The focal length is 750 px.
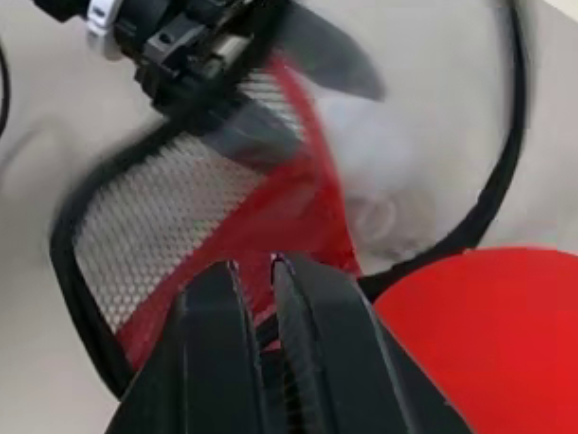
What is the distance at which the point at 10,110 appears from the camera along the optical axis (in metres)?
0.427

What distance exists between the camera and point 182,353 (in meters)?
0.073

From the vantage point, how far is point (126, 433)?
2.62 inches

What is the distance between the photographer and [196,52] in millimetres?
306

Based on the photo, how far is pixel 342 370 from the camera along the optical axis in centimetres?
7.1

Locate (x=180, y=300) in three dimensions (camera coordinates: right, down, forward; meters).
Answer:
(-0.012, 0.009, 0.082)

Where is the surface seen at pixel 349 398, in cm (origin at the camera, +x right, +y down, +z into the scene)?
(0.5, 1.6, 6.8)

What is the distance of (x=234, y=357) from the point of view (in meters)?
0.072

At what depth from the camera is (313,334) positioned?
75 mm

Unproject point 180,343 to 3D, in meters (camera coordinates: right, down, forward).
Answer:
(-0.011, 0.013, 0.074)

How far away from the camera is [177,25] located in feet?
1.010

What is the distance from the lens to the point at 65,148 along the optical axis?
41.3cm
